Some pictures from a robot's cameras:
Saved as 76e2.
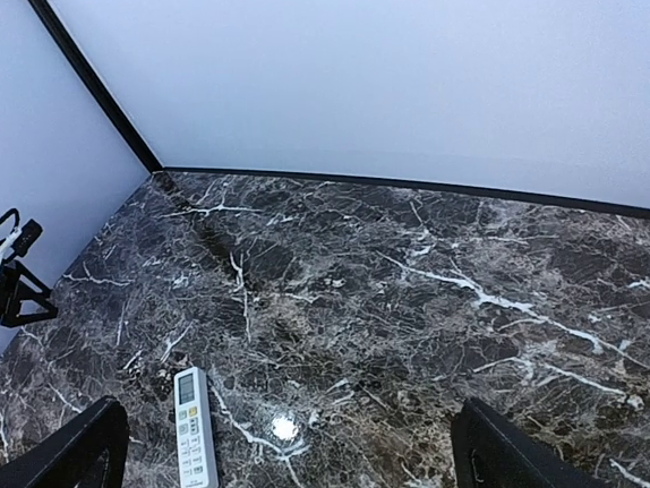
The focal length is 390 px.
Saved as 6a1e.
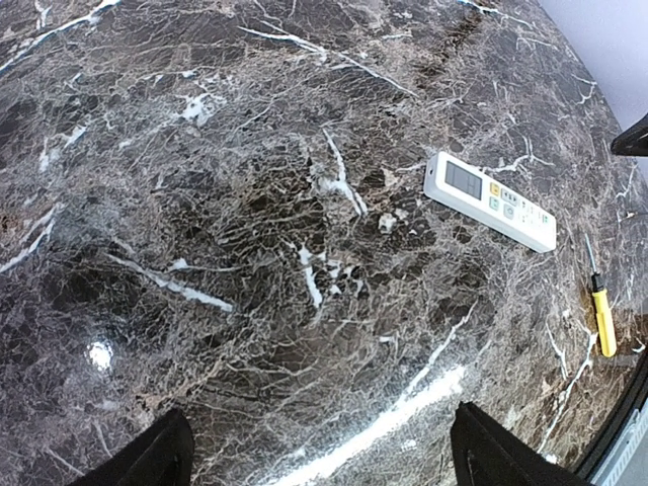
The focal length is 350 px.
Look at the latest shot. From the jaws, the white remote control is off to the right as seen in the photo.
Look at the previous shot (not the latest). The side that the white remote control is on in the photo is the left.
